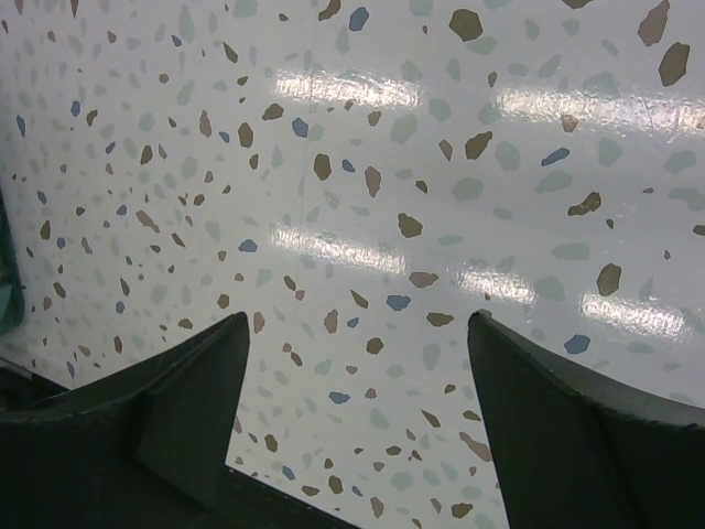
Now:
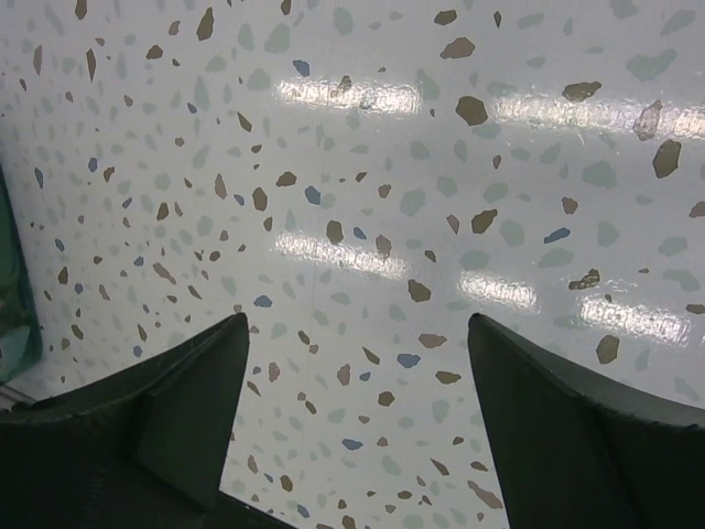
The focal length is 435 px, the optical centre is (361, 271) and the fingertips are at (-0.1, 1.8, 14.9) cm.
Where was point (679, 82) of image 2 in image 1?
out of view
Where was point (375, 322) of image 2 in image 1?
[364, 262]
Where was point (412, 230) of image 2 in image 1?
[403, 159]
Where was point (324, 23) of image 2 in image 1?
out of view
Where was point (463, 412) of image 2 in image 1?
[455, 357]
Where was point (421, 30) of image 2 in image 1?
out of view
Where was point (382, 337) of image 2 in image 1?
[371, 279]
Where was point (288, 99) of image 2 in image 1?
[275, 25]
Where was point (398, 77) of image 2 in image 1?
out of view
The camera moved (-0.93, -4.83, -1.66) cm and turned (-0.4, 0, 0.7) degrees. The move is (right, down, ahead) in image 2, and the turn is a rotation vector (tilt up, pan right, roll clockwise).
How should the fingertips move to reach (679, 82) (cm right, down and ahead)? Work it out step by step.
In image 1: out of view, so can't triangulate
Depth ~ 22.8 cm
Right of the camera ~ 16.9 cm
Down from the camera ~ -10.1 cm
Offset = (right, down, depth) - fingertips = (16.9, -10.1, 22.8) - (-0.1, 1.8, 14.9) = (17.0, -11.9, 7.9) cm
If I closed now, would that point be between the fingertips? no
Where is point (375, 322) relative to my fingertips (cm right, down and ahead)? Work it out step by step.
In image 1: (364, 262)
Lens distortion: small
With the camera's turn undone = (364, 262) rotated by (0.4, 0, -0.7) degrees = (364, 259)
Parallax in y = 259 - 322 = -63 px
Pixels from centre = 259 - 271 = -12 px
Depth = (focal length * move down - pixels from centre * move ahead) / parallax = (435 * (-4.83) - (-12) * (-1.66)) / (-63) = (-2101.05 - 19.92) / (-63) = -2120.97 / (-63) = 33.7 cm
Right of the camera = (x - centre x) * depth / focal length = (375 - 361) * 33.7 / 435 = 1.1 cm
Down from the camera = (y - centre y) * depth / focal length = (322 - 271) * 33.7 / 435 = 4.0 cm
Offset = (right, down, depth) - fingertips = (1.1, 4.0, 33.7) - (-0.1, 1.8, 14.9) = (1.2, 2.2, 18.8) cm
If I closed now, would that point be between the fingertips? no
